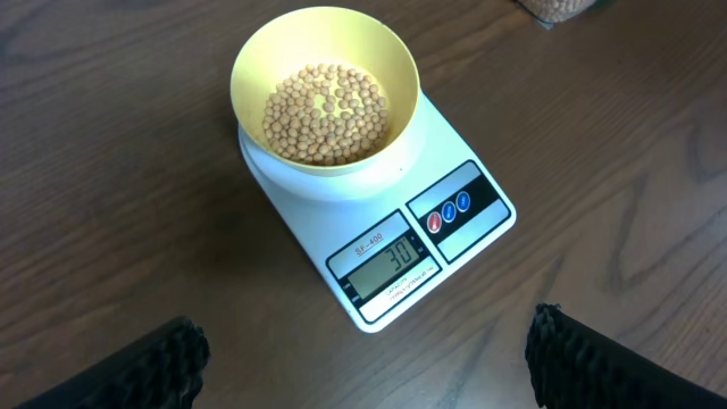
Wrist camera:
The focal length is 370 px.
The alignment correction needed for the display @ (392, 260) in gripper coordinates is 0.7 in to the right and 3.2 in down.
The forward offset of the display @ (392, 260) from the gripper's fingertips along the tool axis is 5.9 in.
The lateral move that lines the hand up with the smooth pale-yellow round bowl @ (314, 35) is 1.5 in to the left.
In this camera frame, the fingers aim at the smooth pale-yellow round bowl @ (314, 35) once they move up.
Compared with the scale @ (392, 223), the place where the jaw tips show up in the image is lower.
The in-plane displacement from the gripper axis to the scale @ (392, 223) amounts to 0.8 in to the right and 2.3 in down.
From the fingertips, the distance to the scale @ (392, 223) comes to 7.1 in.
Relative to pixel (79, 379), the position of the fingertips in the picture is higher.
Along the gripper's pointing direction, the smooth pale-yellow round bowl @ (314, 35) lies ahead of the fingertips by 8.6 in.
